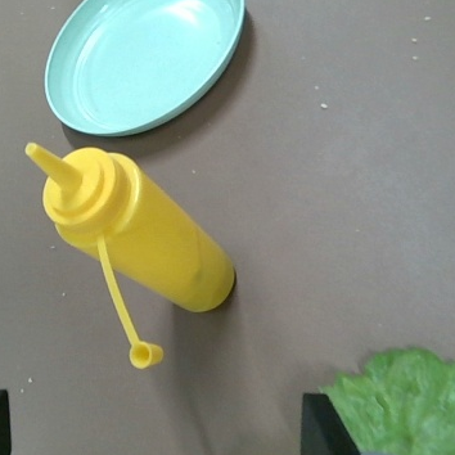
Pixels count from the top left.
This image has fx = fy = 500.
(1) how far is the mint-green plate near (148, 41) off the gripper centerline, left or right? Measure in mm. Leave out the unit. Count right as positive.
Solution: -28
(2) how far is the lettuce near (419, 408) off the gripper centerline, left or right? Measure in mm. Leave out the unit. Count right as positive.
Solution: 128
(3) how far is the yellow squeeze bottle off the gripper centerline, left or right? Measure in mm. Leave out the unit. Use signs: + is right.
Solution: -27
(4) Given the gripper's current pointing direction, how far ahead of the fingertips is the yellow squeeze bottle? Measure in mm. Leave out the unit.
Solution: 56
(5) How far ahead, along the approach direction, is the mint-green plate from the gripper fingers? Measure in mm. Leave out the unit.
Solution: 320
